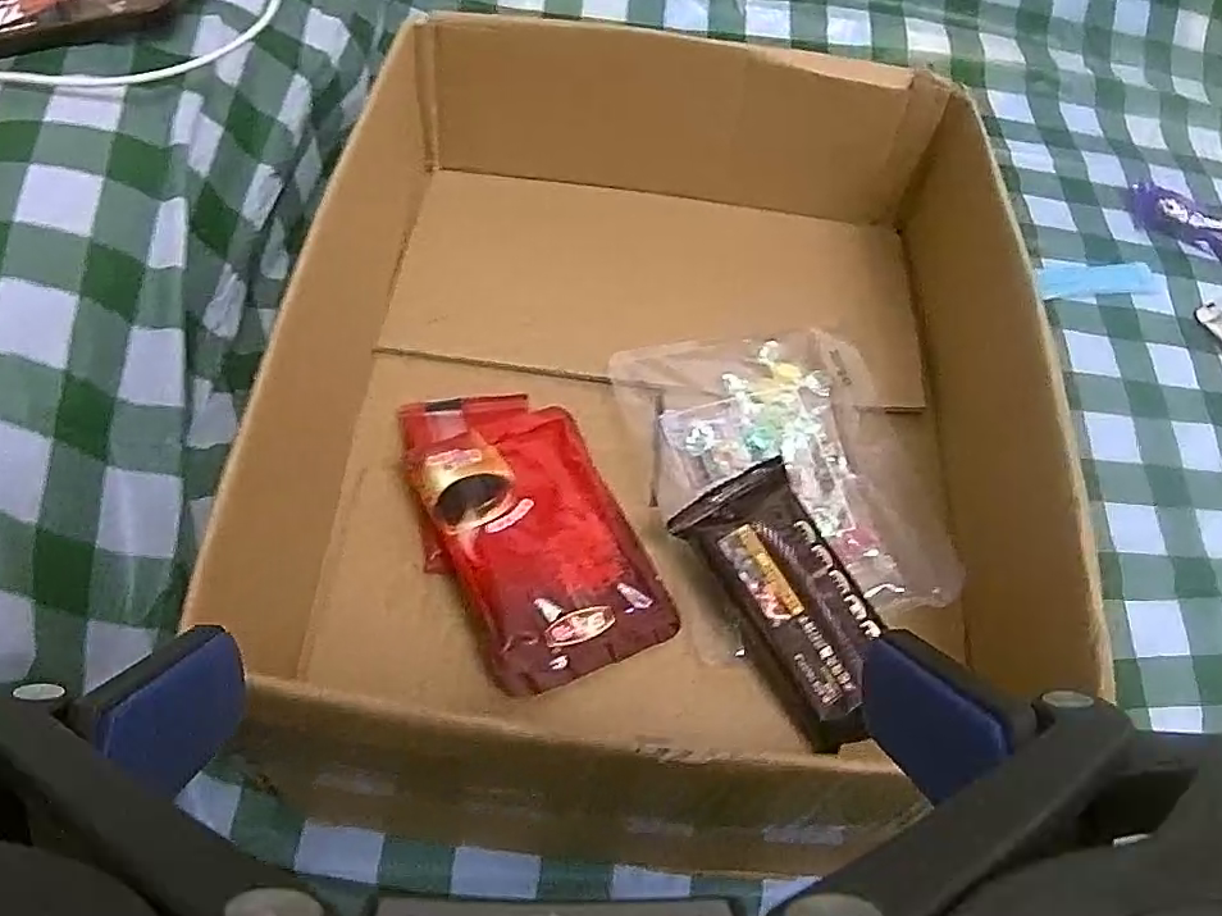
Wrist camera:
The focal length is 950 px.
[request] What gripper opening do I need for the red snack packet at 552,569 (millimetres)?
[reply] 74 millimetres
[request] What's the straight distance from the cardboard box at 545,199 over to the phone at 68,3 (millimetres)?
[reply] 277 millimetres
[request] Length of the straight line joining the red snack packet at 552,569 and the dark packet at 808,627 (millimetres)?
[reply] 103 millimetres
